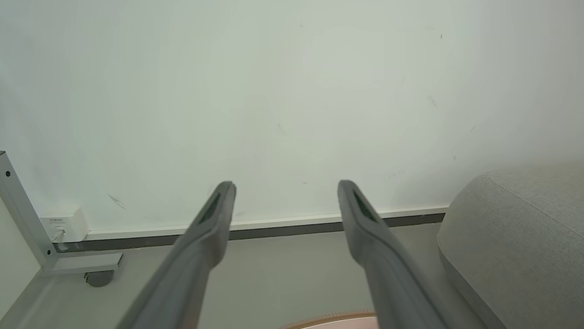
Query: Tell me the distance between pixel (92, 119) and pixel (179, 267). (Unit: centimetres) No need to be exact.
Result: 71 cm
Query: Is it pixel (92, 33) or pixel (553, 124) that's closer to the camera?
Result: pixel (92, 33)
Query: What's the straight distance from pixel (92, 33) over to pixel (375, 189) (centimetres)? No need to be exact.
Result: 84 cm
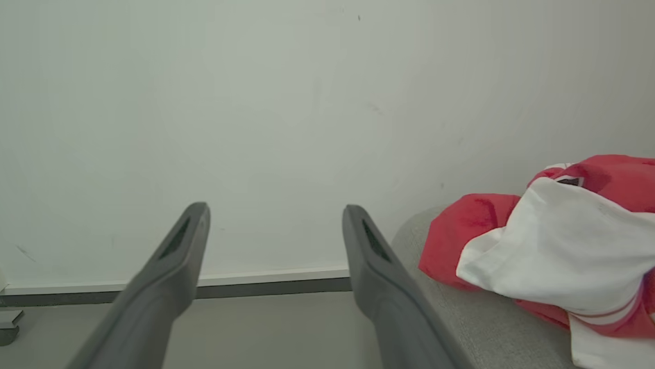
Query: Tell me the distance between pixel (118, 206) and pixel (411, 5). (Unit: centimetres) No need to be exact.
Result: 73 cm
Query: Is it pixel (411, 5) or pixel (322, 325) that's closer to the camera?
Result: pixel (411, 5)
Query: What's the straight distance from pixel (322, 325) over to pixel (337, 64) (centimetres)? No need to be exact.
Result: 54 cm
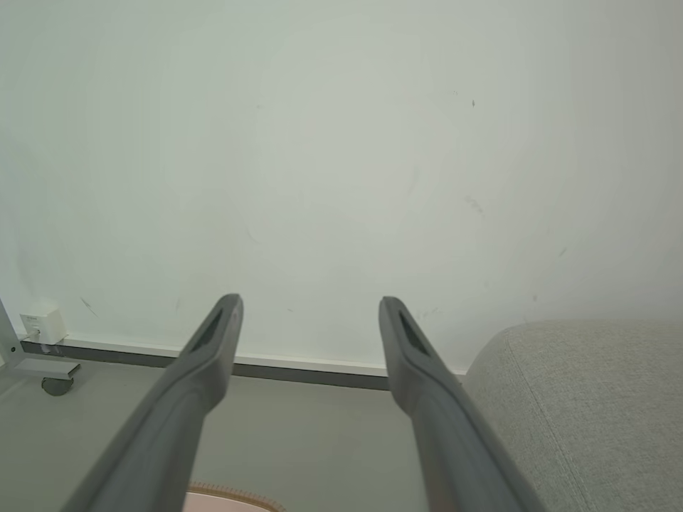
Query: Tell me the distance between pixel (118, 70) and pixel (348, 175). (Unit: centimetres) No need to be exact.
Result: 47 cm
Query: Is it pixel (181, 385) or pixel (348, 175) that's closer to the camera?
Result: pixel (181, 385)
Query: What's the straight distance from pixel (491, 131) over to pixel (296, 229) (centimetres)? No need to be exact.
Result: 37 cm
